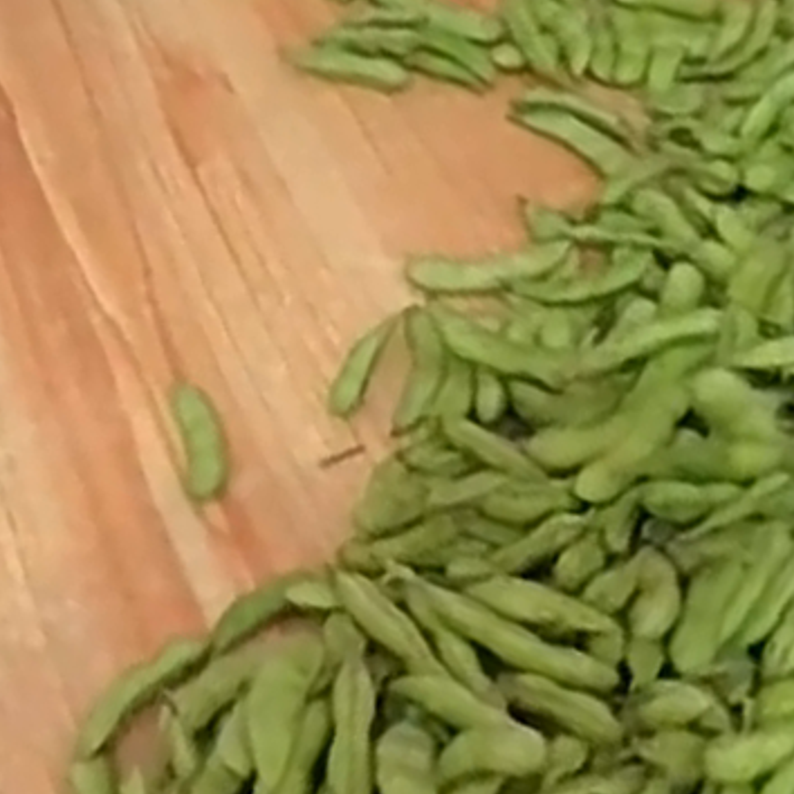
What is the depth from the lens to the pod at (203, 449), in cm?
49.3
